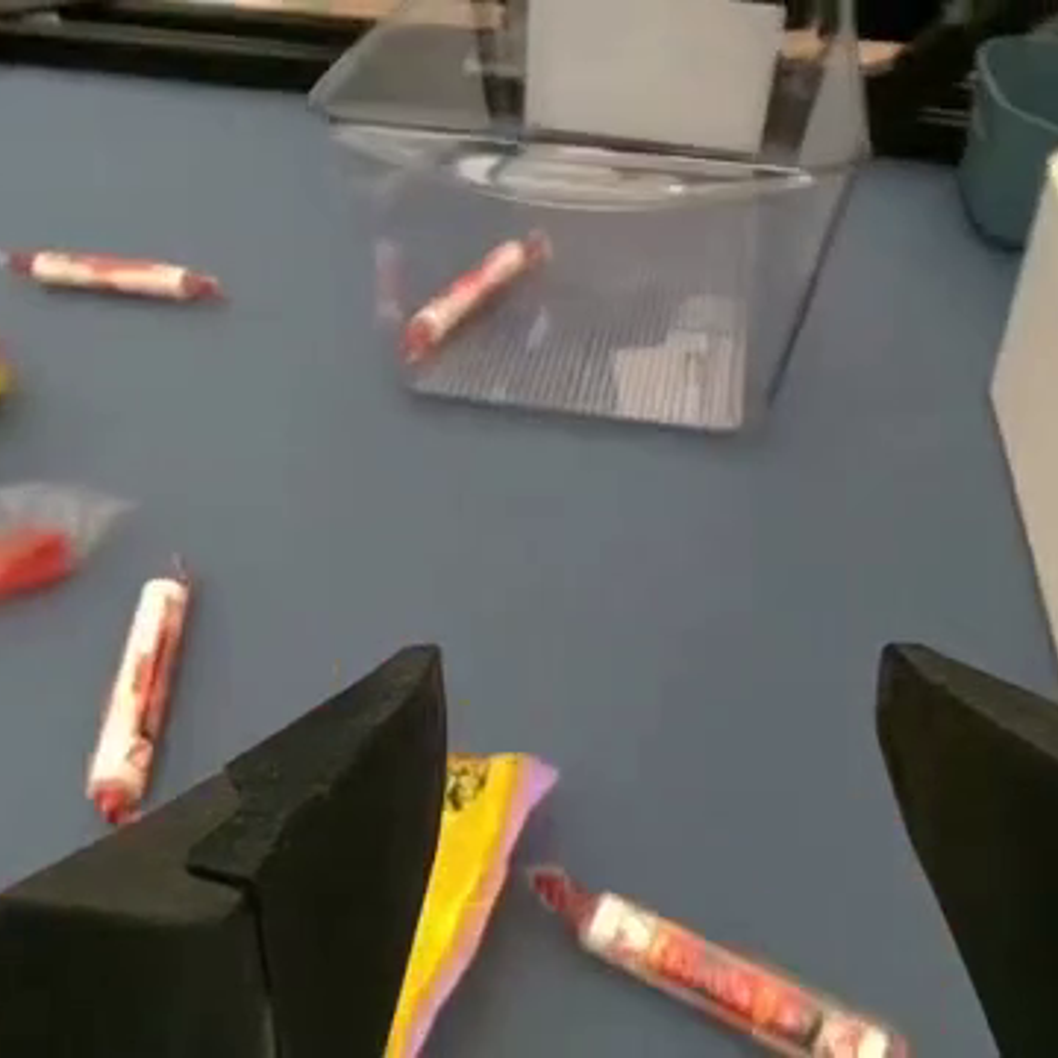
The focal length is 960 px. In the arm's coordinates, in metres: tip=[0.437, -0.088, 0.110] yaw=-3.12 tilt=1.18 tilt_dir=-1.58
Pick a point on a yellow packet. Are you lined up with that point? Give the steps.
Yellow packet: at (465, 853)
Spot straight below the gripper: below the image
Offset right in the image ≈ -0.026 m
Offset up in the image ≈ 0.034 m
Image right, in the arm's axes = (cos(yaw), sin(yaw)) = (cos(-3.12), sin(-3.12)) = (-1.000, -0.022)
Image up, in the arm's axes = (-sin(yaw), cos(yaw)) = (0.022, -1.000)
Move = offset right * image right + offset up * image up = -0.026 * (-1.000, -0.022) + 0.034 * (0.022, -1.000) = (0.027, -0.033) m
Target = tip + move = (0.437, -0.088) + (0.027, -0.033) = (0.464, -0.121) m
Distance to move = sqrt(0.027^2 + (-0.033)^2) = 0.043 m
Lined up (within 0.02 m)? 0.043 >= 0.02, so no
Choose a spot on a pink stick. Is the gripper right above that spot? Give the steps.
Pink stick: at (709, 971)
Spot straight below the gripper: below the image
Offset right in the image ≈ 0.023 m
Offset up in the image ≈ 0.015 m
Image right, in the arm's axes = (cos(yaw), sin(yaw)) = (cos(-3.12), sin(-3.12)) = (-1.000, -0.022)
Image up, in the arm's axes = (-sin(yaw), cos(yaw)) = (0.022, -1.000)
Move = offset right * image right + offset up * image up = 0.023 * (-1.000, -0.022) + 0.015 * (0.022, -1.000) = (-0.023, -0.016) m
Target = tip + move = (0.437, -0.088) + (-0.023, -0.016) = (0.414, -0.104) m
Distance to move = sqrt((-0.023)^2 + (-0.016)^2) = 0.028 m
Lined up (within 0.02 m)? 0.028 >= 0.02, so no
